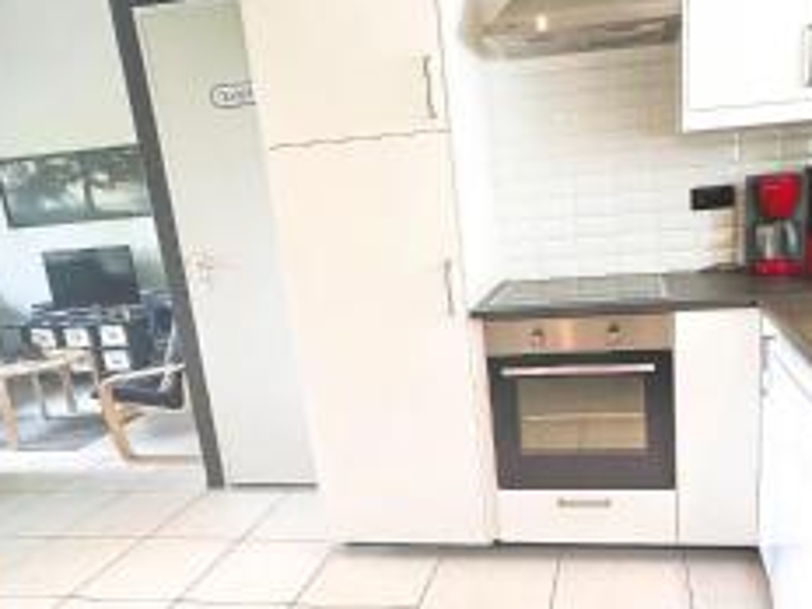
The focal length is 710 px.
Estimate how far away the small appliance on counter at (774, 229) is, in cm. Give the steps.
Edge pixels: (774, 171), (774, 275)
Real size ≈ 36.2 cm
Size in the image = 275 - 171 = 104 px
Distance = focal length × real size / size in the image = 710 × 36.2 / 104 = 247.1 cm
